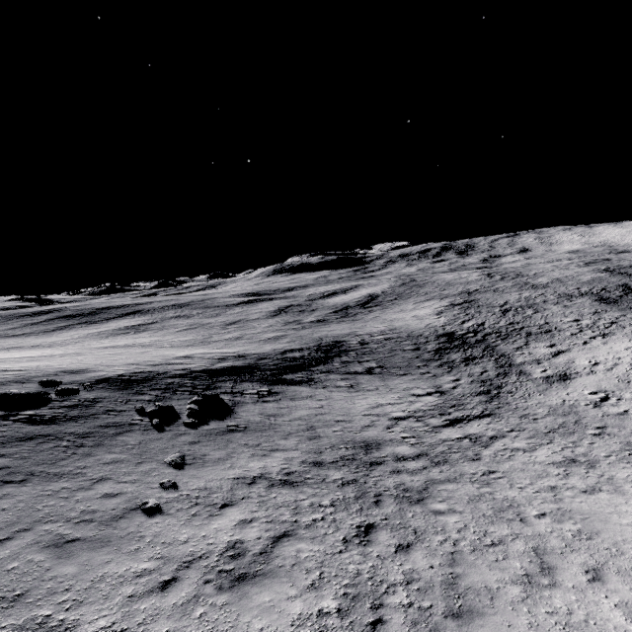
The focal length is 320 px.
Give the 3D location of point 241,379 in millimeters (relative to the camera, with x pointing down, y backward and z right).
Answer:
(4793, -23781, -5611)

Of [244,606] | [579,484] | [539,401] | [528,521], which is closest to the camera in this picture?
[244,606]

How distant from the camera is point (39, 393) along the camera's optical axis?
16453mm

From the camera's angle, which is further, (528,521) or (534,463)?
(534,463)

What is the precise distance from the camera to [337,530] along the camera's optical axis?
8.42 m

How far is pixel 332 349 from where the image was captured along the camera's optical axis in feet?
112

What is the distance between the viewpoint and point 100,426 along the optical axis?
1401cm

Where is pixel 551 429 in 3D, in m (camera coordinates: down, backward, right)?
(5.71, -15.95, 11.88)

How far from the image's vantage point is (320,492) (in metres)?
10.3

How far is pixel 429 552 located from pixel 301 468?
17.5 ft

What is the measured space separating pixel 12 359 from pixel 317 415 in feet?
94.1

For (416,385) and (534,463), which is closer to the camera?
(534,463)

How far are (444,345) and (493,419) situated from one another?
16.3 m

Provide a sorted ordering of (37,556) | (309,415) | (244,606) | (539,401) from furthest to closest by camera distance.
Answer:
(539,401) → (309,415) → (37,556) → (244,606)

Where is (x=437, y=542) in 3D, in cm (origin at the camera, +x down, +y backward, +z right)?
(581, -810, 313)

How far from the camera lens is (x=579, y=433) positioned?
15.3m

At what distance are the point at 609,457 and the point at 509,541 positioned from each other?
8330 millimetres

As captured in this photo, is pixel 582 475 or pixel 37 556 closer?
pixel 37 556

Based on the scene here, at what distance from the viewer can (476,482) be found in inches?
450

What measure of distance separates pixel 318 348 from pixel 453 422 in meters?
19.0

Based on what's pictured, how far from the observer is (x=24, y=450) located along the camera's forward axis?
11.3m

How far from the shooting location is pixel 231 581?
6.60m

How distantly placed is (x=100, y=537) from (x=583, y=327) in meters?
41.8
